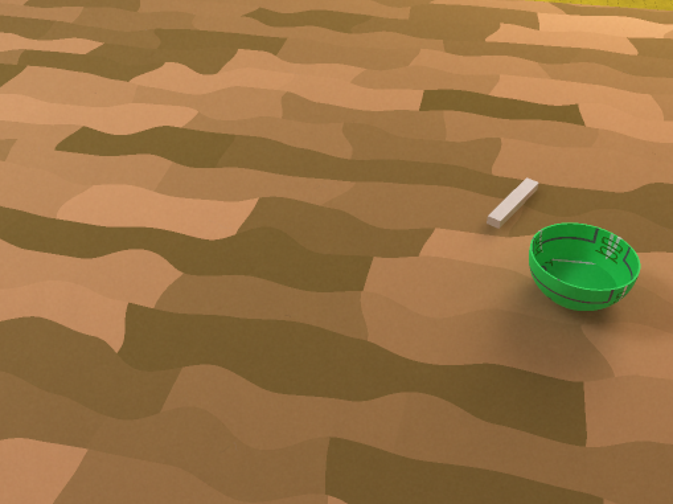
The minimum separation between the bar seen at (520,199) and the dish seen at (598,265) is 4.4 centimeters.
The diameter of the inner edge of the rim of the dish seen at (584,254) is 6.6 centimeters.
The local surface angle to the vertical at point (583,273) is 90°.
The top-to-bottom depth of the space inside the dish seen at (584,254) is 2.4 centimeters.
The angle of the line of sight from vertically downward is 50°.
